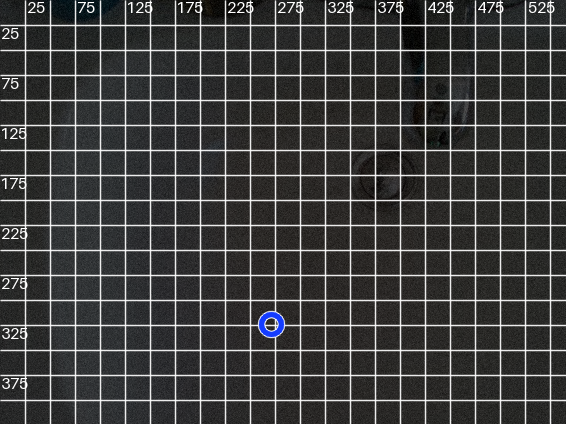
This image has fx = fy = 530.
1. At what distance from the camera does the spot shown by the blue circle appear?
331 mm
